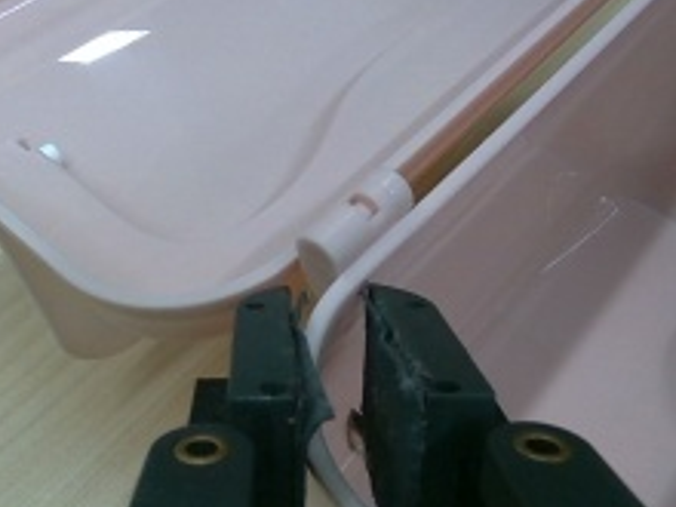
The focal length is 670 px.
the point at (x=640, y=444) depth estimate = 22.9 centimeters.
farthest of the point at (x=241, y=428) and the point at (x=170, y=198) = The point at (x=170, y=198).
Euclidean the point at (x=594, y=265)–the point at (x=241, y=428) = 22.0 centimeters.
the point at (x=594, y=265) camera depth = 26.6 centimeters.
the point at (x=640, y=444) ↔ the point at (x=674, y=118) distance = 11.3 centimeters.
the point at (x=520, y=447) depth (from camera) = 7.0 centimeters.
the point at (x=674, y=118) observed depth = 24.5 centimeters.
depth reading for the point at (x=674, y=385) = 24.2 centimeters.
